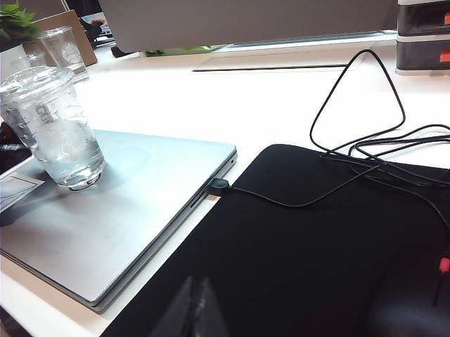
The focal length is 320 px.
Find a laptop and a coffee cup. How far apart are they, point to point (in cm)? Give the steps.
Laptop: pixel (134, 211), depth ≈ 32.5 cm
Coffee cup: pixel (60, 129), depth ≈ 35.8 cm
Difference in the image plane ≈ 12.7 cm
Depth difference = 35.8 - 32.5 = 3.3 cm
Straight-line distance = √(difference in the image plane² + depth difference²) = √(12.7² + 3.3²) = 13.1 cm
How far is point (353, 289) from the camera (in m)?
0.22
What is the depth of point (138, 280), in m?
0.27
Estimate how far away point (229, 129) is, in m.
0.47
